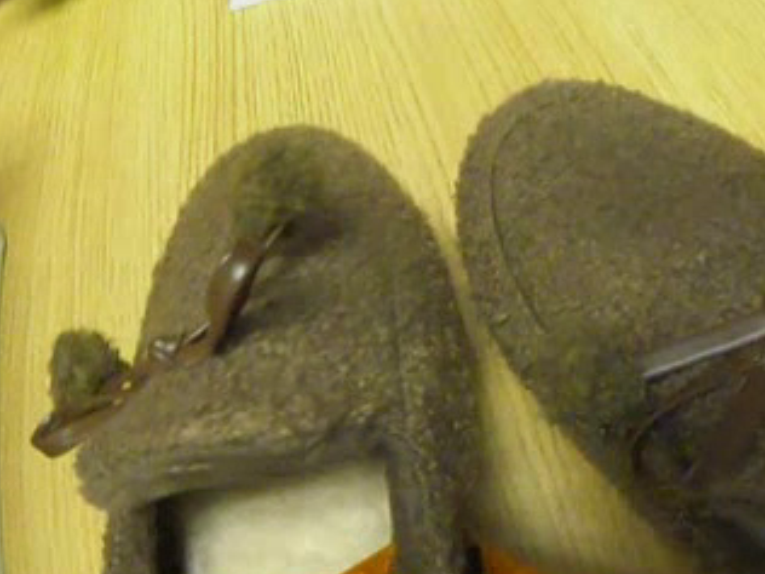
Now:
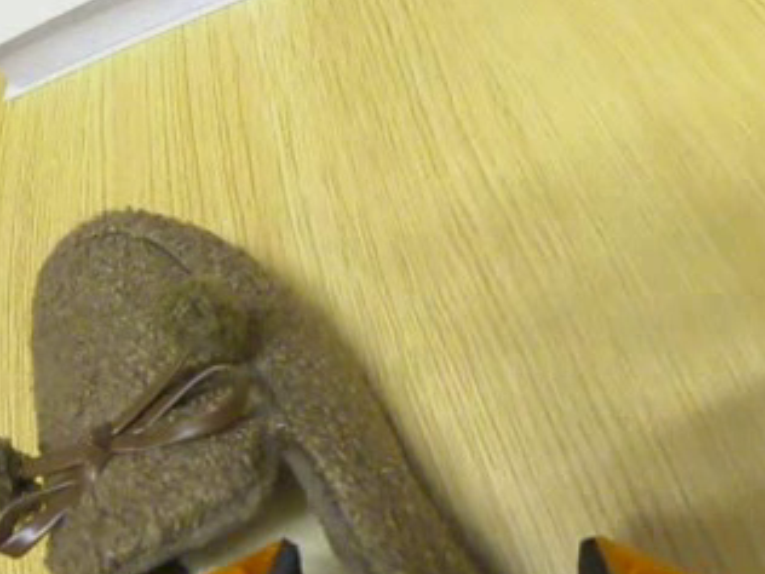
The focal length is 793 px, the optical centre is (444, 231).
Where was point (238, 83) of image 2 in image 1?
[560, 1]
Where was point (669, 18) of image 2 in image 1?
out of view
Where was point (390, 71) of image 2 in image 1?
[739, 1]
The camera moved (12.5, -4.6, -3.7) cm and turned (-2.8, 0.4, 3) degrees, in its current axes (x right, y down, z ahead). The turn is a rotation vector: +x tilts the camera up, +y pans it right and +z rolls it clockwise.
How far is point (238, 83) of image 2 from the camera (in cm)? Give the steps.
Match in image 1: (560, 1)
Lens distortion: too large to triangulate
Depth by eye ≈ 32.3 cm
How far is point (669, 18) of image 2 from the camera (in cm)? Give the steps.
Match in image 1: out of view, so can't triangulate
Depth by eye ≈ 29.0 cm
